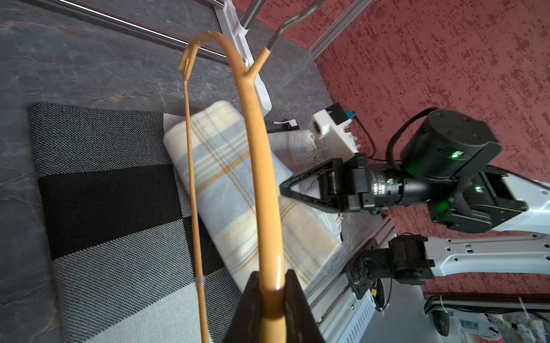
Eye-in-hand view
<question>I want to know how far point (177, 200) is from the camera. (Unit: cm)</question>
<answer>26.1 cm</answer>
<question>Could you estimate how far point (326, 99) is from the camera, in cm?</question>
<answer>75.8 cm</answer>
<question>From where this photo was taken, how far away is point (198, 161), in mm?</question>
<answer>254 mm</answer>
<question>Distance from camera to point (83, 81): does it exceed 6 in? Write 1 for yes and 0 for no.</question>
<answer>1</answer>
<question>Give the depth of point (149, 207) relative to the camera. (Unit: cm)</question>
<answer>23.7 cm</answer>
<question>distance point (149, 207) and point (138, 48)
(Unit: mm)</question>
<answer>249 mm</answer>
